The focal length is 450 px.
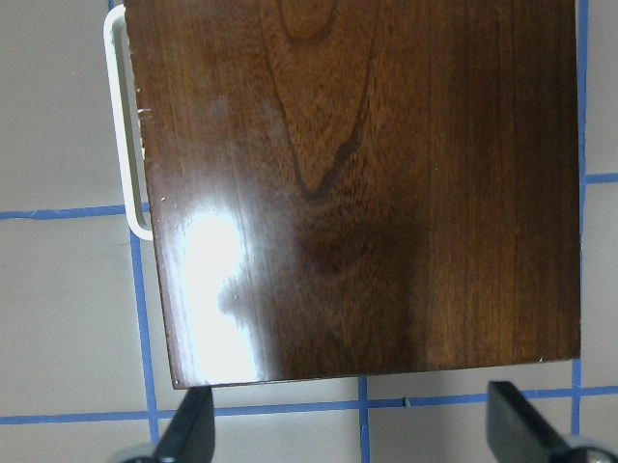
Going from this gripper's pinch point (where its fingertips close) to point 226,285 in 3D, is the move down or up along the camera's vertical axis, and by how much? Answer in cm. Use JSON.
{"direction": "up", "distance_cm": 2.5}

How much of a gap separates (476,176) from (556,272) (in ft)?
0.261

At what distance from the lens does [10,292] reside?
498mm

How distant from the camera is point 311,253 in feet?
0.913

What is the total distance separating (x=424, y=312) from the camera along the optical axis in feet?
0.927

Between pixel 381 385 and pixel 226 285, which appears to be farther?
pixel 381 385

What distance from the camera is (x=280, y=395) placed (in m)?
0.507

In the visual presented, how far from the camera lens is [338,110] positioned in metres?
0.267

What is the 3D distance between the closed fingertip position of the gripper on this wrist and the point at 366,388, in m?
0.367

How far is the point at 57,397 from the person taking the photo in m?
0.512

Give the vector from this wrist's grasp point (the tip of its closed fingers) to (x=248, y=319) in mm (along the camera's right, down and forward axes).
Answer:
(-52, -3, 124)

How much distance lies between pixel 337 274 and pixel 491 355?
0.366 feet

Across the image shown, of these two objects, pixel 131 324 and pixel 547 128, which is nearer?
pixel 547 128

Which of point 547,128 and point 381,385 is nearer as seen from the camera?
point 547,128

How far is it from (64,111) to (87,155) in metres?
0.052

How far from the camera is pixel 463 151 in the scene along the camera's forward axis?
0.890 feet

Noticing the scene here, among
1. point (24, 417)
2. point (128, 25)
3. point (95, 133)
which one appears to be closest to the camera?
point (128, 25)

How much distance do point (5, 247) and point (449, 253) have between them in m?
0.474

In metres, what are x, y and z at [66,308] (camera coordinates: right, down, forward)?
(-0.274, 0.084, 0.499)

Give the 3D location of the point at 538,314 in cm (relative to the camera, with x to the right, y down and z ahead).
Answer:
(14.3, 5.2, 28.3)

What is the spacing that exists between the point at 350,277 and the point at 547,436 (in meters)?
0.173

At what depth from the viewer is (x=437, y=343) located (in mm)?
285

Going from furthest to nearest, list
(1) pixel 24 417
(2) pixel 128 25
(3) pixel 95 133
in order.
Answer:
(1) pixel 24 417 > (3) pixel 95 133 > (2) pixel 128 25

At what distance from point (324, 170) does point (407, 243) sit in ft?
0.225

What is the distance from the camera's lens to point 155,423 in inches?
20.23

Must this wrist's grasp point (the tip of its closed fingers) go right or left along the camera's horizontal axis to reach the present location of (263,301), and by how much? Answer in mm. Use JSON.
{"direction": "left", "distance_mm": 43}

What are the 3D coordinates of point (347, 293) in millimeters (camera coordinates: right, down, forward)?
(22, 38, 281)
